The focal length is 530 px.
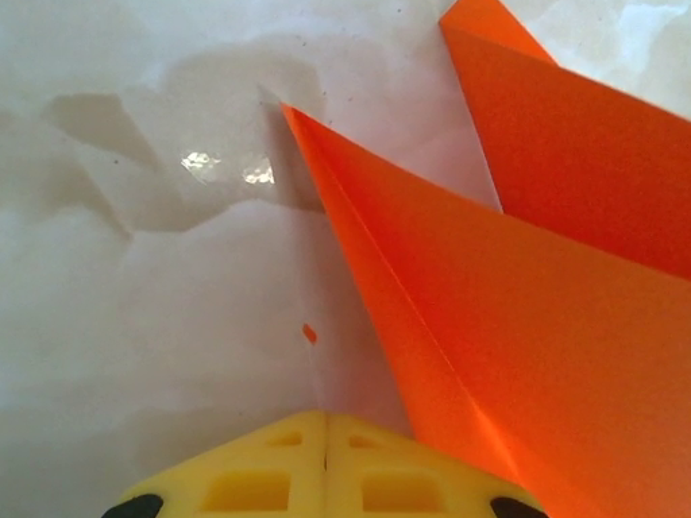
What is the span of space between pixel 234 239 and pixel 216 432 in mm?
33

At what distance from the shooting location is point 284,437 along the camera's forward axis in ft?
0.27

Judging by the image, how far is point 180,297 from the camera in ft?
0.27

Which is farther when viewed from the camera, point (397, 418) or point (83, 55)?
point (397, 418)

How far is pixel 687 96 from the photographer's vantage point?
0.12 m

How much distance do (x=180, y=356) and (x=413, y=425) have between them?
45 mm

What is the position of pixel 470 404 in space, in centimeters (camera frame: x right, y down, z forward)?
(2.3, 2.7, 9.9)

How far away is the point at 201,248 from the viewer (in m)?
0.08

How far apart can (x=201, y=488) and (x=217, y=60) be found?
0.06 m

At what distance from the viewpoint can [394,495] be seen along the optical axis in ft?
0.24

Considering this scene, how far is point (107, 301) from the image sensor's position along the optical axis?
77mm

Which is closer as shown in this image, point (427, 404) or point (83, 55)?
point (83, 55)

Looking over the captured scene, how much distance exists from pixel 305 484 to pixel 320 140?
5.0cm

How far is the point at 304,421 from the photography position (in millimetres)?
87

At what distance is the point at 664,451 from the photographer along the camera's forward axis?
0.07 m

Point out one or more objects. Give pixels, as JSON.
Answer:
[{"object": "paper", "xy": [548, 323]}]

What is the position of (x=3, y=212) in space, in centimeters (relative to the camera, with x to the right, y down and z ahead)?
(-4.6, -0.6, 6.9)

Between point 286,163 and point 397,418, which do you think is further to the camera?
point 397,418
